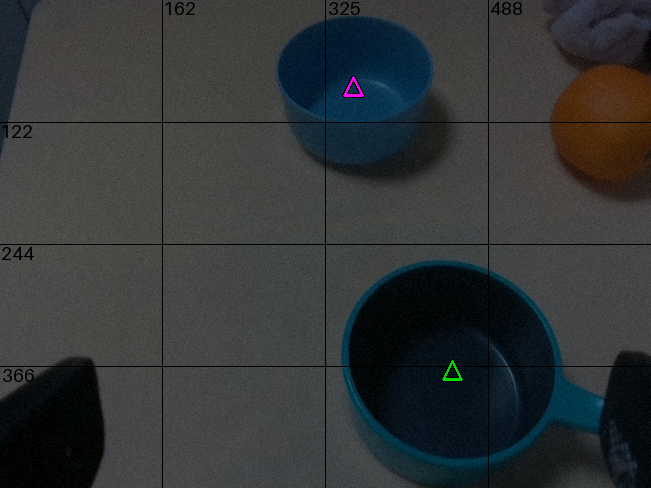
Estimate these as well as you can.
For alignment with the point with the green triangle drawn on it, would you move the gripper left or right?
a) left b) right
b
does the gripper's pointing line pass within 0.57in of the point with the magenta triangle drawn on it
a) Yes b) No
b
